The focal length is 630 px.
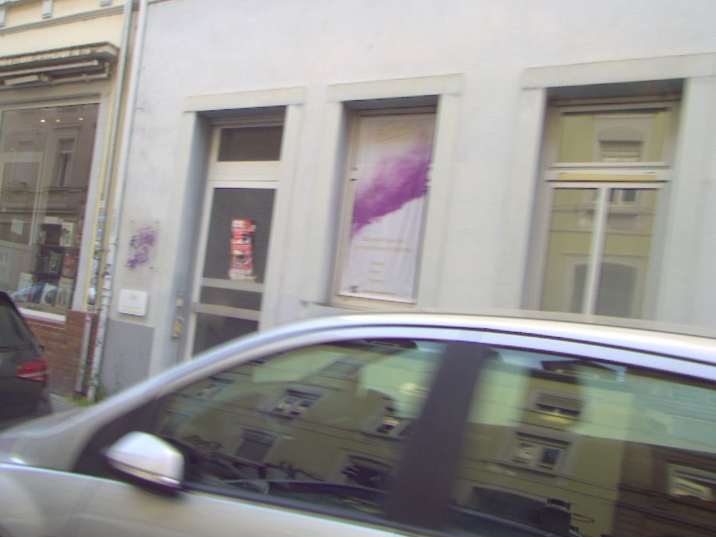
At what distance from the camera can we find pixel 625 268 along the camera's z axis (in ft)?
17.9

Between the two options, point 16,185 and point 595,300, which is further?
point 16,185

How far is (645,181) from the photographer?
5.25 metres

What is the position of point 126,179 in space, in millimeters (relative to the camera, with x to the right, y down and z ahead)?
(-2715, -1005, 7249)

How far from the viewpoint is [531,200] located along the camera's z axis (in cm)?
529

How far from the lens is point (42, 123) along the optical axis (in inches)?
363

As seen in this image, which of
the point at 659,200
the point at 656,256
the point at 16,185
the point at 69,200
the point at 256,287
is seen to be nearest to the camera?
the point at 656,256

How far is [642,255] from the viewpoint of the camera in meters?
5.59

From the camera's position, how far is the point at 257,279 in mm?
6711

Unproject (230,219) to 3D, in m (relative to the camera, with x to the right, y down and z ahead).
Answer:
(-1.43, -0.52, 6.95)

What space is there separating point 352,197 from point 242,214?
4.44ft

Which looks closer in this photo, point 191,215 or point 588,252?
point 588,252

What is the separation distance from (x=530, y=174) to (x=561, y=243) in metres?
0.85

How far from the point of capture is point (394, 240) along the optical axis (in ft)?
19.8

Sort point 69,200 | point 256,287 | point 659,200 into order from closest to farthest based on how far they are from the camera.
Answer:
point 659,200 < point 256,287 < point 69,200

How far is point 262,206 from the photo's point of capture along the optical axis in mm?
6760

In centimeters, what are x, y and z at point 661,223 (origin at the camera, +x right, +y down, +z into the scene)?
(229, -31, 518)

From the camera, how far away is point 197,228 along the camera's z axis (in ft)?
23.0

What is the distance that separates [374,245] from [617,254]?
2079 millimetres

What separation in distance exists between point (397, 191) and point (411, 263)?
0.67 m

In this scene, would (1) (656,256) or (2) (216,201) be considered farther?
(2) (216,201)

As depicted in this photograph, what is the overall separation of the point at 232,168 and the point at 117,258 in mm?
1699

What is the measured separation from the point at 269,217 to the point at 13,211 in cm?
2447
